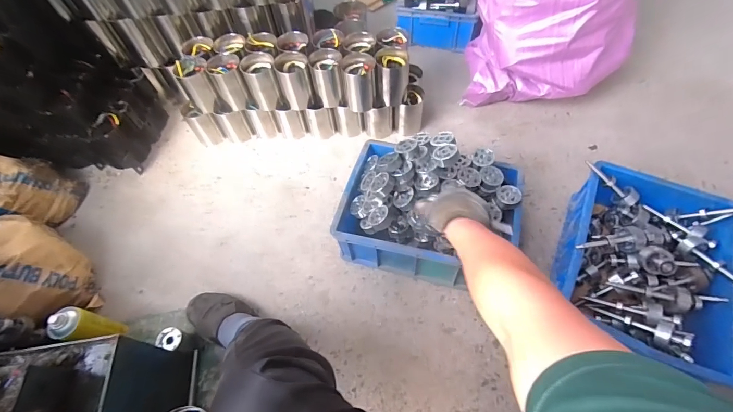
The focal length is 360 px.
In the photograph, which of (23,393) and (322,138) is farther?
(322,138)

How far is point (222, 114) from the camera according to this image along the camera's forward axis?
1.051m

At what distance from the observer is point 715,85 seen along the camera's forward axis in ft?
3.876

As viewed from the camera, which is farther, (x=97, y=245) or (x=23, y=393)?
(x=97, y=245)

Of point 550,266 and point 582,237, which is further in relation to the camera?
point 550,266

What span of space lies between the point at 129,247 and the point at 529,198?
3.524ft

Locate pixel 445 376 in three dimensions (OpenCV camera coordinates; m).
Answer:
(0.170, 0.366, 0.772)

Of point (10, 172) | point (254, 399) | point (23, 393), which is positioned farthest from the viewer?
point (10, 172)

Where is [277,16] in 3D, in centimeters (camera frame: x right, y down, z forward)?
(-26.0, -55.5, 102.9)

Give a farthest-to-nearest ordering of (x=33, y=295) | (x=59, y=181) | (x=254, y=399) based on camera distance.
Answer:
(x=59, y=181) > (x=33, y=295) > (x=254, y=399)

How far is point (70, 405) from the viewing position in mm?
525

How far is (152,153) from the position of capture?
1.110 m

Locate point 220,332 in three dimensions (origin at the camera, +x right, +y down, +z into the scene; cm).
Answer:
(-30.6, 26.3, 74.4)

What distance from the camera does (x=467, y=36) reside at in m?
1.230

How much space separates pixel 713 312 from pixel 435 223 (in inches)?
22.51

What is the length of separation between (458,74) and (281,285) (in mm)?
941

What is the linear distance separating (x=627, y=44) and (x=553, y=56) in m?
0.280

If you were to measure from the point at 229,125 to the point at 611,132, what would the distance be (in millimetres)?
1164

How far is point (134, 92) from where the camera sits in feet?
3.532

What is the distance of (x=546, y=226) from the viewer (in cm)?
92.7

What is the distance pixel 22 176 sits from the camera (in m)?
0.914

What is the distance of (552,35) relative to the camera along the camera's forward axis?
91.2cm

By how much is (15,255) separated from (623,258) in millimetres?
1282
